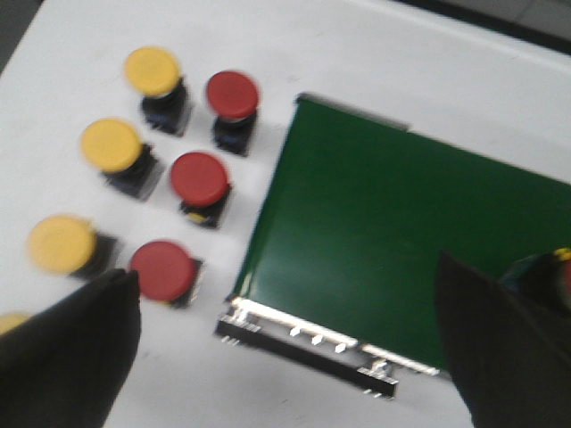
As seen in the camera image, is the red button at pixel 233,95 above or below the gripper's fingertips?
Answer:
above
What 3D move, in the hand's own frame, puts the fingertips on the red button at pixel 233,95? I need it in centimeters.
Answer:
3.3 left, 3.1 up, 20.7 forward
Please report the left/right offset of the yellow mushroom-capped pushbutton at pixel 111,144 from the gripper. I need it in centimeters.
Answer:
11.0 left
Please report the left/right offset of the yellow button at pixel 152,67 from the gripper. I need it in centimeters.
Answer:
8.8 left
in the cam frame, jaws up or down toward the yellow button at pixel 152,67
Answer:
up
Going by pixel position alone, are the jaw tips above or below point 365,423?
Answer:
above
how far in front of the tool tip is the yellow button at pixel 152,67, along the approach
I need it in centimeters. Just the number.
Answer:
21.8
